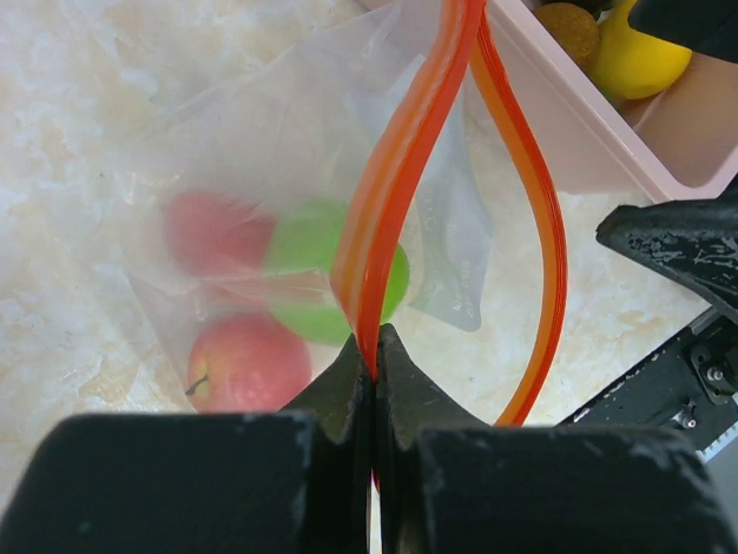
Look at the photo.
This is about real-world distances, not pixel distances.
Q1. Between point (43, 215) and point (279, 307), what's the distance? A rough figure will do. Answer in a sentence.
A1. The distance from point (43, 215) to point (279, 307) is 170 mm.

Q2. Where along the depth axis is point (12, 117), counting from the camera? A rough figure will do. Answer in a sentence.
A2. Point (12, 117) appears at a camera distance of 302 mm.

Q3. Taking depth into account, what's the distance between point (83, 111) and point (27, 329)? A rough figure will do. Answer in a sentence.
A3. From point (83, 111) to point (27, 329) it is 153 mm.

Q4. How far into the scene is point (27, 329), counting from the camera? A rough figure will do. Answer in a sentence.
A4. Along the camera's viewing axis, point (27, 329) is 311 mm out.

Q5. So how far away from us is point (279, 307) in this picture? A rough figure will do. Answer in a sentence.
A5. Relative to the camera, point (279, 307) sits at a depth of 344 mm.

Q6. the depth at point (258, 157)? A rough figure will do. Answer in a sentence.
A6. In camera coordinates, point (258, 157) has a depth of 340 mm.

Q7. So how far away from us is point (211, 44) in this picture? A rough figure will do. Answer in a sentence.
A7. Point (211, 44) is at a depth of 328 mm.

